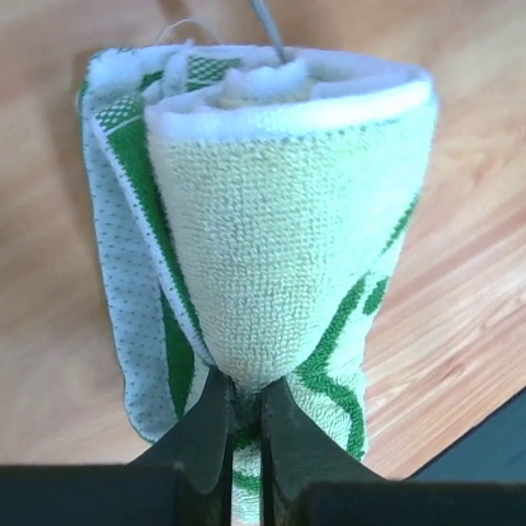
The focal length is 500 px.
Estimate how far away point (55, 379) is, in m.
0.157
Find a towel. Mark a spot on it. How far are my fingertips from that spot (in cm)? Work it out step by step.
Where the fingertips would meet: at (250, 376), depth ≈ 14.9 cm
Towel: at (254, 183), depth ≈ 9.3 cm
Ahead = object depth - fingertip depth = 9.3 - 14.9 = -5.6 cm
Right of the fingertips ≈ 0.1 cm
Down from the fingertips ≈ -4.4 cm
Straight-line distance = √(ahead² + right² + down²) = √((-5.6)² + 0.1² + (-4.4)²) = 7.1 cm
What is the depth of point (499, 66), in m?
0.184
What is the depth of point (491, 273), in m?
0.237
